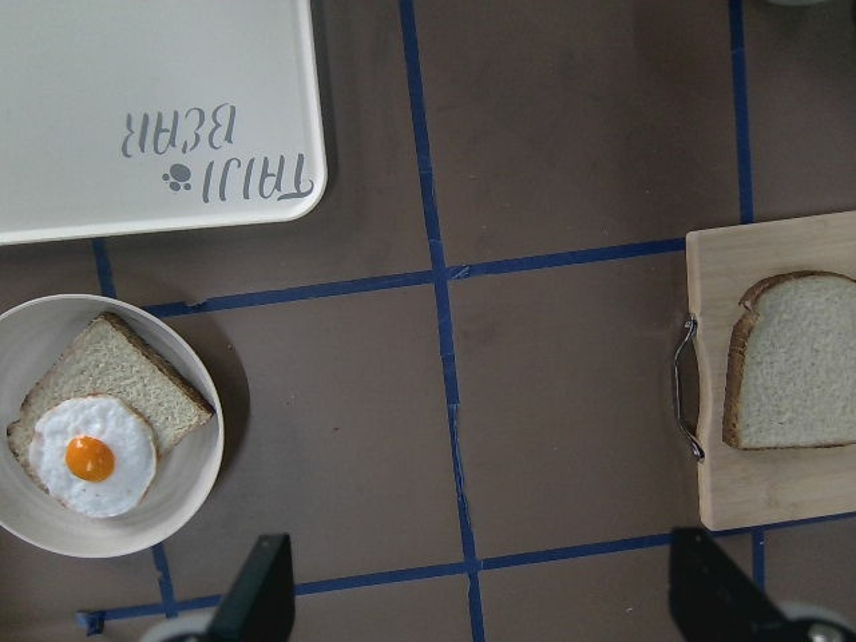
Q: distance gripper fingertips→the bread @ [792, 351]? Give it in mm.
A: around 396 millimetres
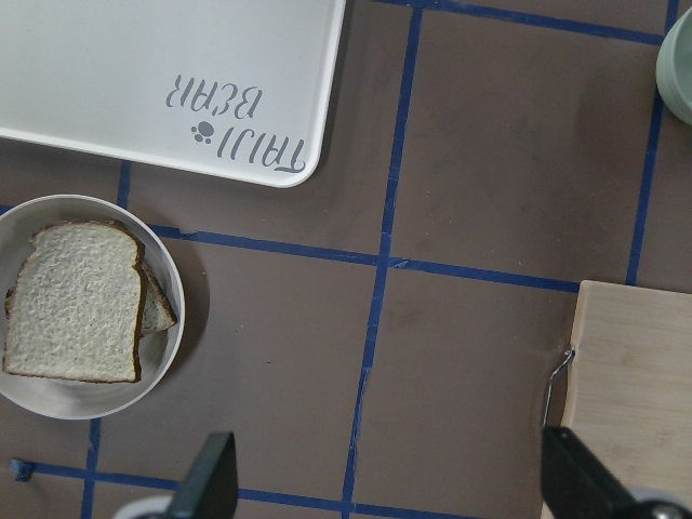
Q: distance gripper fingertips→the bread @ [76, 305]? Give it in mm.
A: around 362 millimetres
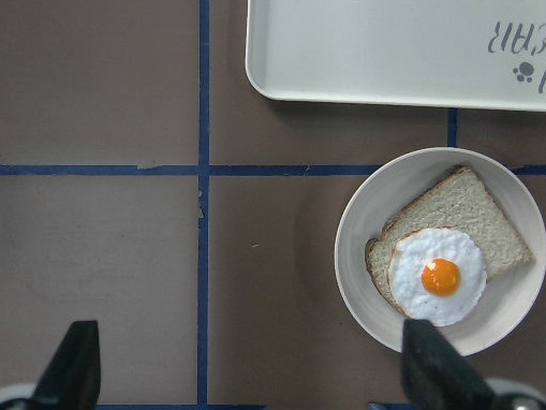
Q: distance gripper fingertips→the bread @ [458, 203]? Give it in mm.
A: around 375 millimetres
